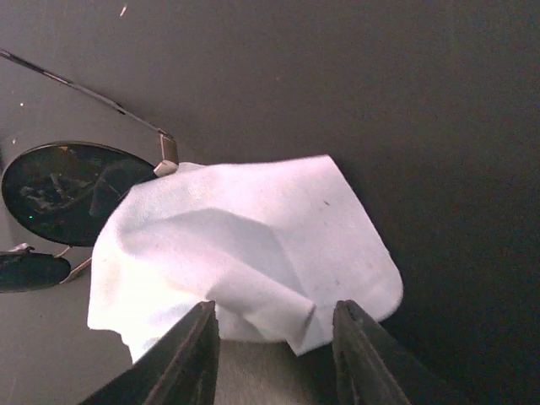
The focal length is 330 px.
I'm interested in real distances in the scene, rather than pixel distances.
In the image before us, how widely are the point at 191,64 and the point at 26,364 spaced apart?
7.09 inches

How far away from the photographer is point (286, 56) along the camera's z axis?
0.12 m

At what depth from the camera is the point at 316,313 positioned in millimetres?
98

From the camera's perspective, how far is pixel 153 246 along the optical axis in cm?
10.2

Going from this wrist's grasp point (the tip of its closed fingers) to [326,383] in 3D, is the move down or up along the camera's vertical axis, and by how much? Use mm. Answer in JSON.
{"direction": "down", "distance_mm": 22}

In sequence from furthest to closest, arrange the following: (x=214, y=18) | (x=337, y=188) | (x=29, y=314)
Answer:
(x=29, y=314) > (x=214, y=18) > (x=337, y=188)

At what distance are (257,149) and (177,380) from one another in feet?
0.28

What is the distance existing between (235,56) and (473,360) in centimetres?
13.3

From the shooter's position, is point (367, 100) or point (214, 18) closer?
point (367, 100)

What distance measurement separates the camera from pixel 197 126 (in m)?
0.14

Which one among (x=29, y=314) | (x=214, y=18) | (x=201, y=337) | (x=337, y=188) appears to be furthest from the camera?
(x=29, y=314)

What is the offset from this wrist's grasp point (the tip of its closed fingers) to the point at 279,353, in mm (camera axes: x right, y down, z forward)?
(2, 17, 14)

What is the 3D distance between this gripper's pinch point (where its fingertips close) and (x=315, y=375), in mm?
25

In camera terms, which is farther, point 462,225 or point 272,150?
point 272,150

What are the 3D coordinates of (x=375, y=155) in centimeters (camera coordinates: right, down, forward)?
(3.4, -1.5, 10.4)

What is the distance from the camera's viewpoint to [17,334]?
18.5cm

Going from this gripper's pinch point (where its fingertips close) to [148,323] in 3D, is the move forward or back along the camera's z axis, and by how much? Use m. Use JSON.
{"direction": "forward", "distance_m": 0.024}

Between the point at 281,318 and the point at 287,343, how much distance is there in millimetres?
23

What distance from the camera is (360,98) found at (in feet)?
0.36

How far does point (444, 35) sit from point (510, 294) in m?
0.08

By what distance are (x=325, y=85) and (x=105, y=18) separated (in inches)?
5.86

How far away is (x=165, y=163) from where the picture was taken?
0.392ft

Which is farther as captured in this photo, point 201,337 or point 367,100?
point 367,100

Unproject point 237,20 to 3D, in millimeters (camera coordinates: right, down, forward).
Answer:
(-12, -78, 139)

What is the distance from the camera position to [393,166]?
10.1cm

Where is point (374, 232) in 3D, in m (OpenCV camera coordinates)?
(0.032, 0.009, 0.099)

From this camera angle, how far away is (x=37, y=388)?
0.17m
